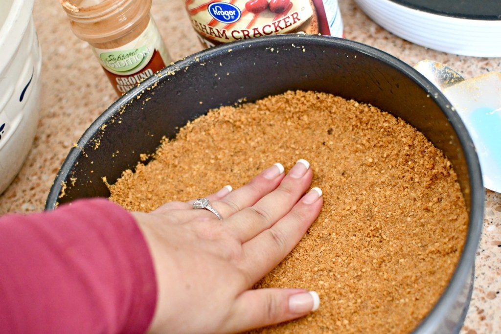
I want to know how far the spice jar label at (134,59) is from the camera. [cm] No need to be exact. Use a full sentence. Along the camera's viewing axis, the spice jar label at (134,59) is 56 centimetres out.
